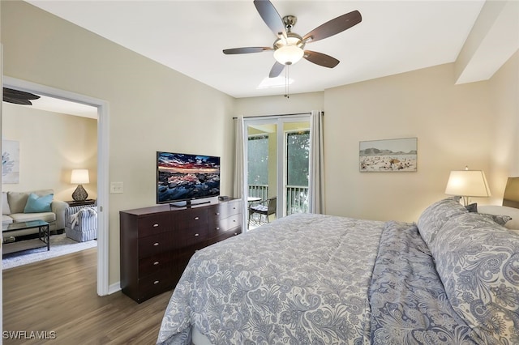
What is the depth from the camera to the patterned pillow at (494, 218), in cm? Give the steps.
Edge pixels: (479, 213), (510, 216)
True span across the view ≈ 20.6 cm
Span in pixels = √((510 - 479)² + (216 - 213)²) = 31 px
Focal length ≈ 230 px
Distance from the camera = focal length · true span / span in pixels = 230 · 20.6 / 31 = 152.8 cm
